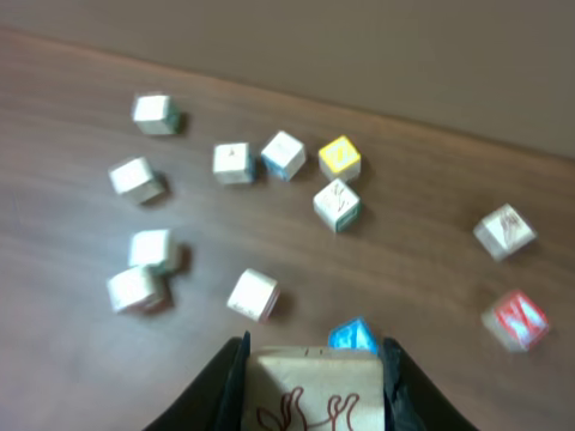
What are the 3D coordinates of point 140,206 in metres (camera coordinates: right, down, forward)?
(-0.149, -0.009, 0.408)

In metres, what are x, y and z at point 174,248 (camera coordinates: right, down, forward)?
(-0.105, 0.031, 0.373)

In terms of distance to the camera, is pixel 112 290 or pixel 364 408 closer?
pixel 364 408

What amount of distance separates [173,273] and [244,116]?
0.604ft

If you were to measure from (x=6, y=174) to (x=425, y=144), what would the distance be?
45.5 cm

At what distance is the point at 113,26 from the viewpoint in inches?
17.58

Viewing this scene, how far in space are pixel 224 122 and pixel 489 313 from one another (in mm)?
323

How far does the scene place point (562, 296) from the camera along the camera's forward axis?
1.037 feet

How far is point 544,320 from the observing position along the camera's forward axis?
0.947 ft

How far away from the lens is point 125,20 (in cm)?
42.8

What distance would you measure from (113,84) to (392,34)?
0.336 meters

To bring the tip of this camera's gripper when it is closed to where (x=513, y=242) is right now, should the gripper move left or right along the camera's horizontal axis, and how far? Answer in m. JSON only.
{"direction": "right", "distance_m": 0.182}

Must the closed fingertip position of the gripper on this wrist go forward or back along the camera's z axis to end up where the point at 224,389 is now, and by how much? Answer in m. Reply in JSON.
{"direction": "back", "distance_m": 0.024}

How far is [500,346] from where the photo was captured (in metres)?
0.310

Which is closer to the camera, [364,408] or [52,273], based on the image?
[364,408]

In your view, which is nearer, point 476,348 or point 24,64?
point 476,348

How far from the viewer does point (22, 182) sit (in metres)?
0.440

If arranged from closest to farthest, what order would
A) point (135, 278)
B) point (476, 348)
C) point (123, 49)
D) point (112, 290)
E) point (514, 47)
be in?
1. point (514, 47)
2. point (476, 348)
3. point (135, 278)
4. point (112, 290)
5. point (123, 49)

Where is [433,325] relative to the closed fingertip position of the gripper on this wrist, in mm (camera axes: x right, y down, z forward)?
(118, 59, 230)

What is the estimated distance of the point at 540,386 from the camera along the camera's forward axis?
0.967 ft

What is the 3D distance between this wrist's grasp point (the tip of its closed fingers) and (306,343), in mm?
252

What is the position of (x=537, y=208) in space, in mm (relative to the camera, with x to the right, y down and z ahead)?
(235, -6, 348)

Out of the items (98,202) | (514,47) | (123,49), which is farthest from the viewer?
(123,49)

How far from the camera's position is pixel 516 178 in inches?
14.22

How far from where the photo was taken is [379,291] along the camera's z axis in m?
0.341

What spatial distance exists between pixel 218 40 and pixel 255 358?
382 mm

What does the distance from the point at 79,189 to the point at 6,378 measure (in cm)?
18.7
